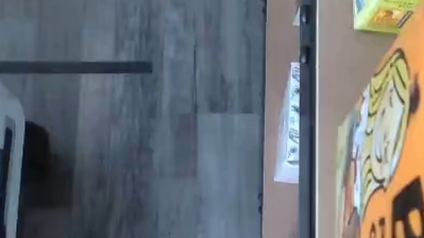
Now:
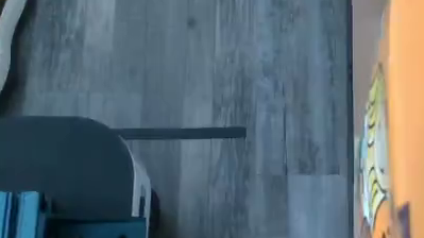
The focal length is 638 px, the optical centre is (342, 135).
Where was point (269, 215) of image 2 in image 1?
[176, 155]
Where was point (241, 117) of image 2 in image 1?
[147, 51]
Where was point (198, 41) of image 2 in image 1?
out of view
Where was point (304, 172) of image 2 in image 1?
[215, 111]
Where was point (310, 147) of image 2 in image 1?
[222, 84]
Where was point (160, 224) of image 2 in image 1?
[57, 163]
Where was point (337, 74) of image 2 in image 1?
[253, 8]
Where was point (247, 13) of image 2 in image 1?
out of view
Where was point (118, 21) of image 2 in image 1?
out of view
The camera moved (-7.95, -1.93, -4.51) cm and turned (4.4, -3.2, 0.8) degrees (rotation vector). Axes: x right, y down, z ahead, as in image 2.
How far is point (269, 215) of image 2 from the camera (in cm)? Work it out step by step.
In image 1: (176, 155)
Lens distortion: small
Without the rotation = (176, 155) rotated by (-4.4, 3.2, -0.8) degrees = (213, 206)
Shift in x = 213 - 269 = -56 px
Pixels from centre = 213 - 342 = -129 px
Depth = (focal length · move right - pixels from centre · move ahead) / shift = (638 · (-7.95) - (-129) · (-4.51)) / (-56) = (-5072.1 - 581.79) / (-56) = -5653.89 / (-56) = 101.0 cm
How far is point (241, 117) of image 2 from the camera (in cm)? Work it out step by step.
In image 1: (147, 51)
Lens distortion: small
Without the rotation = (147, 51) rotated by (-4.4, 3.2, -0.8) degrees = (186, 104)
Shift in x = 186 - 241 = -55 px
Pixels from centre = 186 - 342 = -156 px
Depth = (focal length · move right - pixels from centre · move ahead) / shift = (638 · (-7.95) - (-156) · (-4.51)) / (-55) = (-5072.1 - 703.56) / (-55) = -5775.66 / (-55) = 105.0 cm
